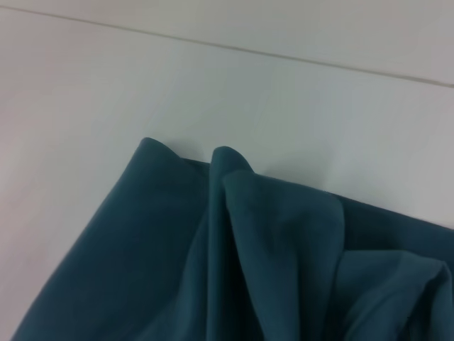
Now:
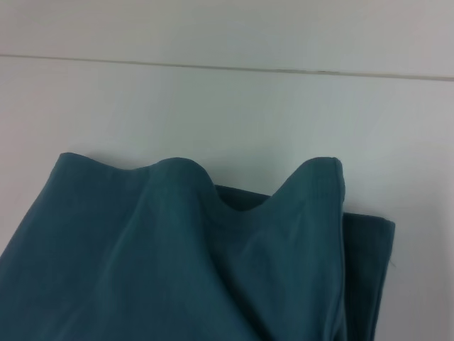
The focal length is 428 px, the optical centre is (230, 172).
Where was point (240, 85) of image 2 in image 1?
[364, 86]
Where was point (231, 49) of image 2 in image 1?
[353, 44]
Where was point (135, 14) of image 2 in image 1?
out of view
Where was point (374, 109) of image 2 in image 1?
out of view
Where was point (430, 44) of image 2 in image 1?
out of view
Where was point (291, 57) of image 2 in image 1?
[424, 62]
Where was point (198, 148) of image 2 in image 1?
[313, 149]
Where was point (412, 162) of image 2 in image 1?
out of view
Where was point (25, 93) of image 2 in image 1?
[119, 64]
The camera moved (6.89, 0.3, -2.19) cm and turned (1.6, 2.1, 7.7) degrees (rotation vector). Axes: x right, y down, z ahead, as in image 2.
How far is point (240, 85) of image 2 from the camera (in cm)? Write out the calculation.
Same point in image 1: (364, 86)
Lens distortion: small
With the camera's turn undone = (364, 86) rotated by (-1.6, -2.1, -7.7) degrees = (335, 83)
Parallax in x = 335 − 240 = 95 px
Pixels from centre = 335 − 230 = 105 px
Depth = (focal length × move right − pixels from centre × move ahead) / parallax = (428 × 6.89 − 105 × (-2.19)) / 95 = (2948.92 − (-229.95)) / 95 = 3178.87 / 95 = 33.5 cm
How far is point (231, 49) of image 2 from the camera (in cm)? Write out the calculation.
Same point in image 1: (353, 44)
Lens distortion: small
With the camera's turn undone = (353, 44) rotated by (-1.6, -2.1, -7.7) degrees = (318, 44)
Parallax in x = 318 − 231 = 87 px
Pixels from centre = 318 − 230 = 88 px
Depth = (focal length × move right − pixels from centre × move ahead) / parallax = (428 × 6.89 − 88 × (-2.19)) / 87 = (2948.92 − (-192.72)) / 87 = 3141.64 / 87 = 36.1 cm
